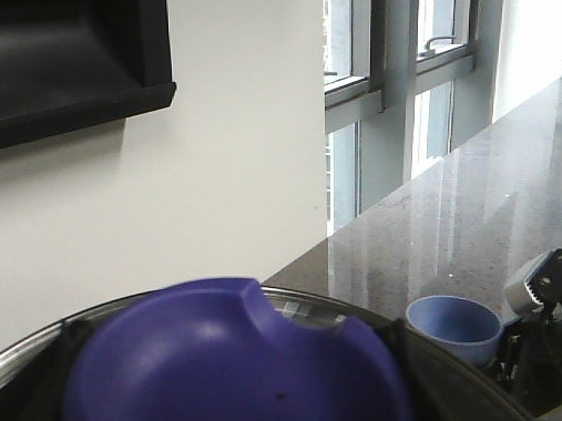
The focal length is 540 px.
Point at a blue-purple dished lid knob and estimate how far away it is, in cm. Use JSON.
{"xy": [202, 394], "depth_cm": 8.6}
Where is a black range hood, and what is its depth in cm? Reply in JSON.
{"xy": [2, 57], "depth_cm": 41.7}
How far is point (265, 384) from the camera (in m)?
0.087
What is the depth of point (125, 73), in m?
0.486
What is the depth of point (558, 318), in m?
0.433
